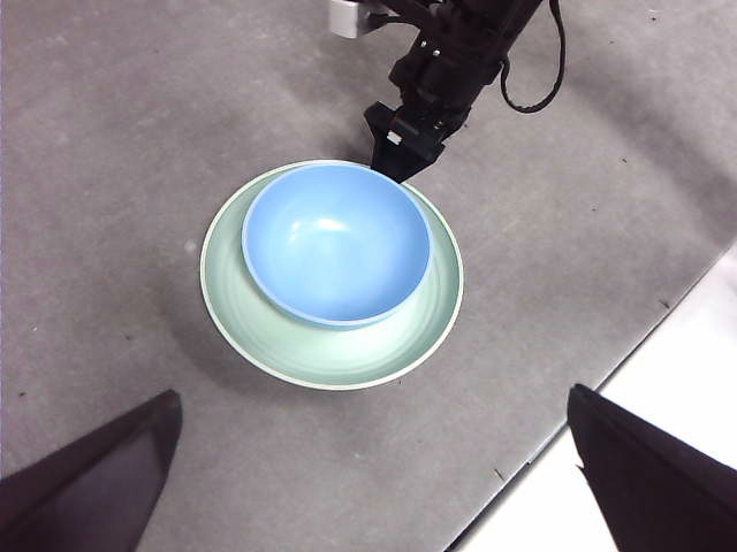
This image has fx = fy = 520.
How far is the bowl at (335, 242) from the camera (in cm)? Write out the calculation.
Actual span: about 14.0 cm
Edges: (242, 246), (431, 246)
Apparent span = 431 - 242 = 189 px
Distance = focal length * actual span / apparent span = 520 * 14.0 / 189 = 38.5 cm
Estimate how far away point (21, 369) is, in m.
0.355
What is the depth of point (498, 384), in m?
0.399
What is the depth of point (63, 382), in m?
0.355
